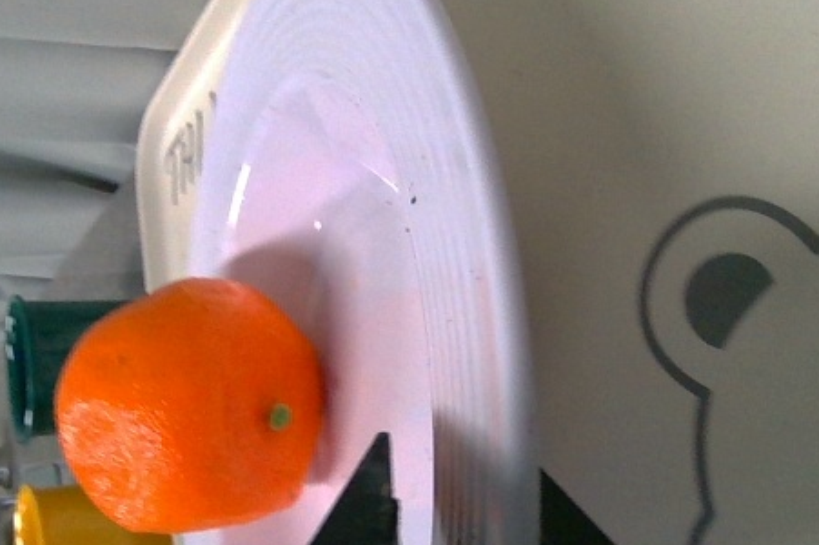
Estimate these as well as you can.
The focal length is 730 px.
Input: If the plate near x=351, y=188 were picked up and set down at the orange near x=189, y=396, which way would it have moved across the image: left or right?
Output: left
Input: Can you confirm whether the orange near x=189, y=396 is wider than 10 centimetres? Write 1 for yes and 0 for no.
Output: 0
Input: For the orange near x=189, y=396 to reach the plate near x=351, y=188, which vertical direction in the image does it need to move?
Output: up
